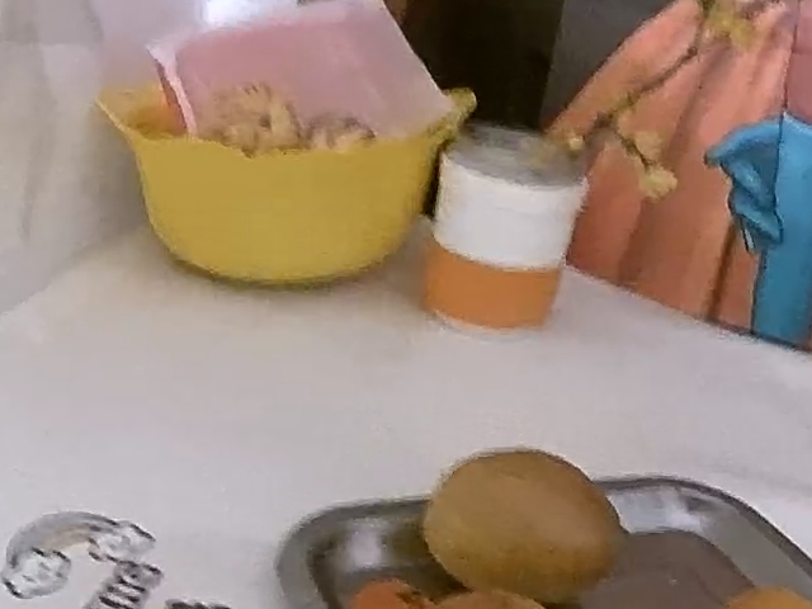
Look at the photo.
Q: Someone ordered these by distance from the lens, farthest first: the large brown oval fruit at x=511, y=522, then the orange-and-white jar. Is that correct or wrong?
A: wrong
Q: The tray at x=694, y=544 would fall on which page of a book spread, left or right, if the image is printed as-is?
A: right
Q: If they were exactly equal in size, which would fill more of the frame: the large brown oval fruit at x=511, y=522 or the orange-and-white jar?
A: the large brown oval fruit
